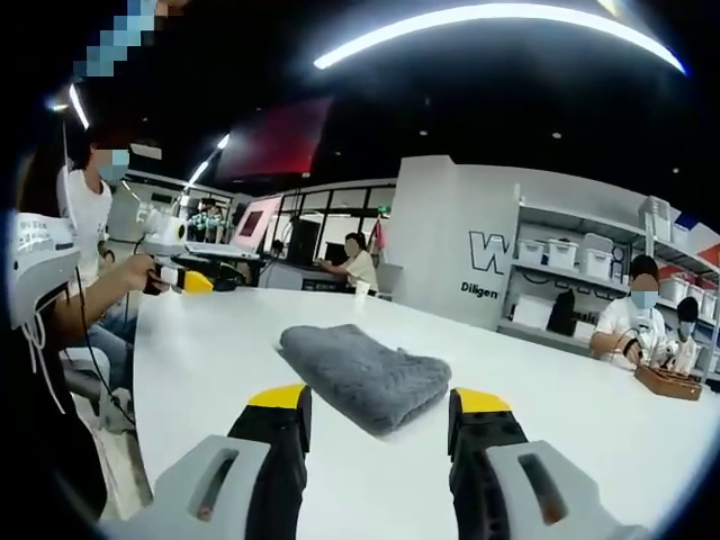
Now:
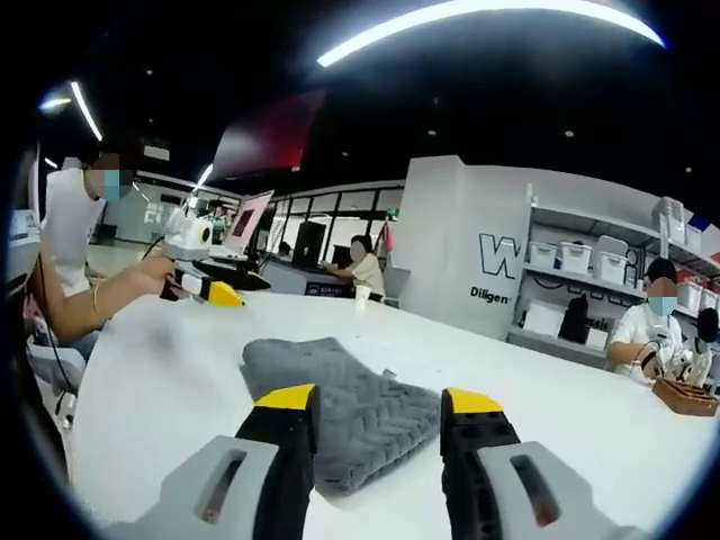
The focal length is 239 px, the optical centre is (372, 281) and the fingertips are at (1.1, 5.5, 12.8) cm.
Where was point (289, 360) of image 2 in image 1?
[322, 342]
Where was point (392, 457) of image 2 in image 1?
[418, 403]
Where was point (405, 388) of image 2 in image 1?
[418, 359]
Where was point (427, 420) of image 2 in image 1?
[439, 379]
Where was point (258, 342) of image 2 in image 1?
[293, 328]
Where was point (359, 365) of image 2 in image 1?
[378, 344]
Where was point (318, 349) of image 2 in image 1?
[343, 333]
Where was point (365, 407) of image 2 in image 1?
[390, 371]
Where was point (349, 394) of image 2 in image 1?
[375, 363]
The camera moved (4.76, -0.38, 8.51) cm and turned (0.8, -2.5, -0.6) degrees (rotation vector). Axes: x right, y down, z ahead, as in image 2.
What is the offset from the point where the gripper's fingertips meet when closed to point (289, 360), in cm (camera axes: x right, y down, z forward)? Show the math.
Match in image 1: (322, 342)
Lens distortion: too large to triangulate
Depth: about 29.9 cm
Right of the camera: about -11.3 cm
Down from the camera: about 10.8 cm
From the fingertips = (right, down, depth) - fingertips = (-11.3, 10.8, 29.9) - (1.1, 5.5, 12.8) = (-12.4, 5.3, 17.1) cm
Between the fingers? no
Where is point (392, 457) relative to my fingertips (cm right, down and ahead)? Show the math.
Match in image 1: (418, 403)
Lens distortion: too large to triangulate
Depth: about 16.6 cm
Right of the camera: about 1.7 cm
Down from the camera: about 15.4 cm
From the fingertips = (right, down, depth) - fingertips = (1.7, 15.4, 16.6) - (1.1, 5.5, 12.8) = (0.6, 9.9, 3.8) cm
Between the fingers? no
